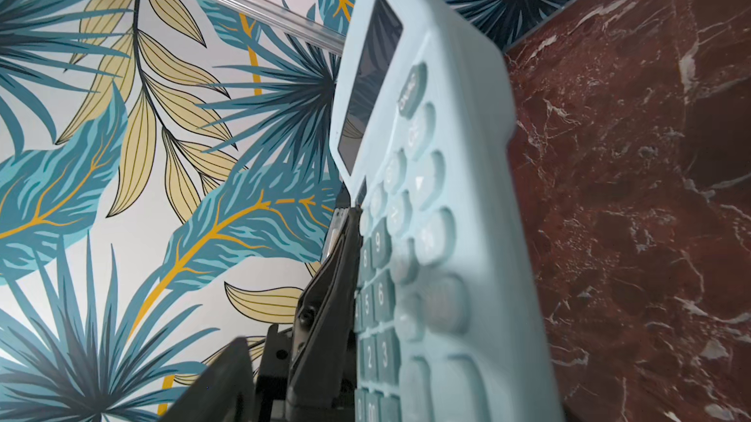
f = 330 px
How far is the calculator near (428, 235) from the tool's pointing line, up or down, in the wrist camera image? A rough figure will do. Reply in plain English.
The TCP, moving up or down in the tool frame to center on the calculator near (428, 235), needs to go 2 in up.

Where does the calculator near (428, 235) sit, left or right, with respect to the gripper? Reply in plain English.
In this image, the calculator near (428, 235) sits on the gripper's right.

